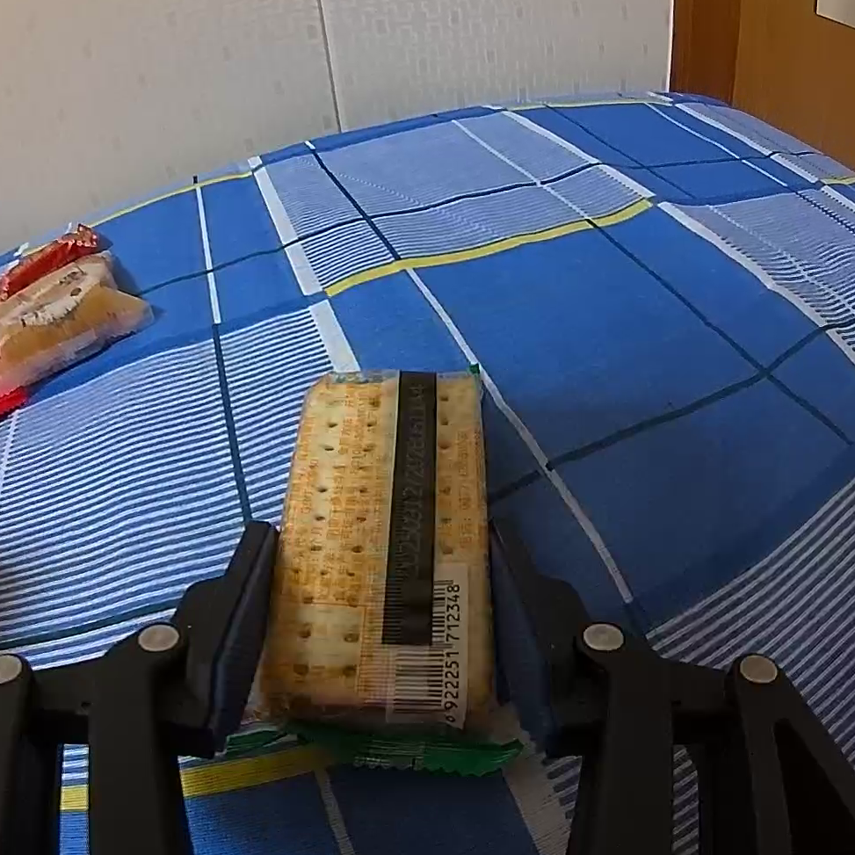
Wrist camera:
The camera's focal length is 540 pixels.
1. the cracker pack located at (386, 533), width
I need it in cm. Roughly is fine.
4 cm
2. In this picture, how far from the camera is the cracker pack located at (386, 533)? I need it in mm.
110 mm
